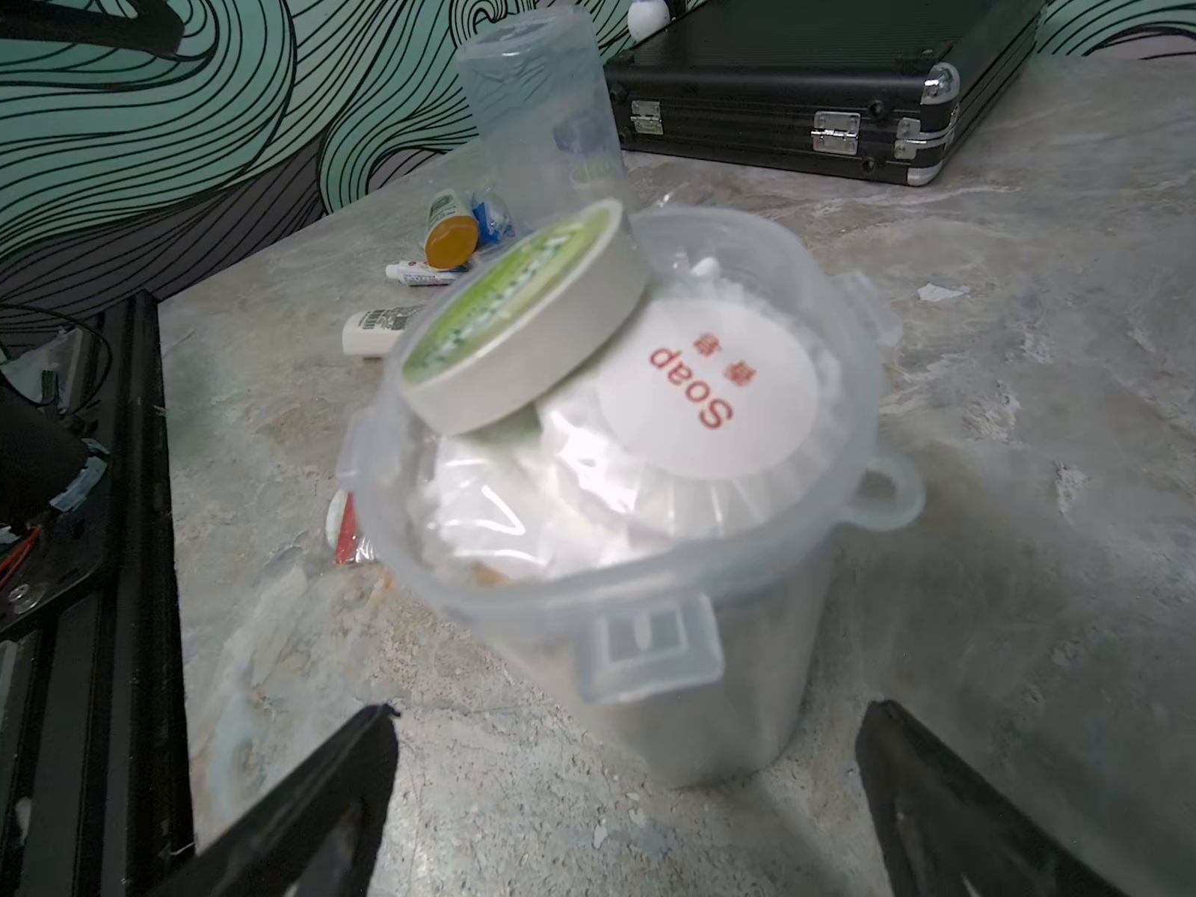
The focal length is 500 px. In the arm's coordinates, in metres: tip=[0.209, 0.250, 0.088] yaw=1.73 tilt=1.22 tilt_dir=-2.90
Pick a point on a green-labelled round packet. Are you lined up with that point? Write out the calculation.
Green-labelled round packet: at (531, 341)
Where the gripper would land if lowered straight down: (675, 817)
Offset right in the image ≈ -0.002 m
Offset up in the image ≈ 0.036 m
Image right, in the arm's axes = (cos(yaw), sin(yaw)) = (cos(1.73), sin(1.73)) = (-0.159, 0.987)
Image up, in the arm's axes = (-sin(yaw), cos(yaw)) = (-0.987, -0.159)
Move = offset right × image right + offset up × image up = -0.002 × (-0.159, 0.987) + 0.036 × (-0.987, -0.159) = (-0.035, -0.008) m
Target = tip + move = (0.209, 0.250) + (-0.035, -0.008) = (0.174, 0.242) m
Length of the move = √((-0.035)² + (-0.008)²) = 0.036 m
Lined up (within 0.02 m)? 0.036 ≥ 0.02, so no
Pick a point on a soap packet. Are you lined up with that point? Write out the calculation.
Soap packet: at (709, 389)
Where the gripper would land if lowered straight down: (675, 817)
Offset right in the image ≈ 0.023 m
Offset up in the image ≈ 0.032 m
Image right, in the arm's axes = (cos(yaw), sin(yaw)) = (cos(1.73), sin(1.73)) = (-0.159, 0.987)
Image up, in the arm's axes = (-sin(yaw), cos(yaw)) = (-0.987, -0.159)
Move = offset right × image right + offset up × image up = 0.023 × (-0.159, 0.987) + 0.032 × (-0.987, -0.159) = (-0.035, 0.018) m
Target = tip + move = (0.209, 0.250) + (-0.035, 0.018) = (0.174, 0.268) m
Length of the move = √((-0.035)² + 0.018²) = 0.039 m
Lined up (within 0.02 m)? 0.039 ≥ 0.02, so no
